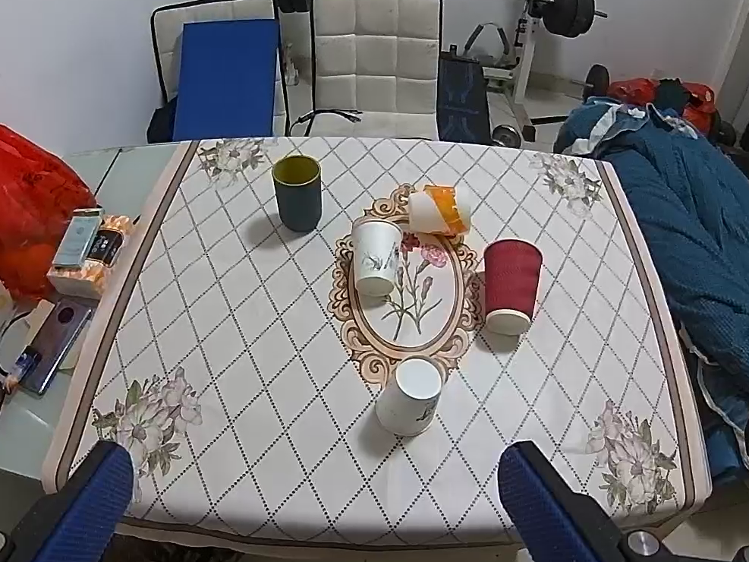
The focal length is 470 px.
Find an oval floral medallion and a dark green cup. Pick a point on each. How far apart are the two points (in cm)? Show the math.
Oval floral medallion: pixel (429, 313), depth ≈ 63.2 cm
Dark green cup: pixel (294, 176), depth ≈ 68.6 cm
Difference across the image ≈ 28.0 cm
Depth difference = 68.6 − 63.2 = 5.4 cm
Total distance = √(difference across the image² + depth difference²) = √(28.0² + 5.4²) = 28.5 cm
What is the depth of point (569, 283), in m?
0.648
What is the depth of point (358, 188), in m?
0.782
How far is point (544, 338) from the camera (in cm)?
59.9
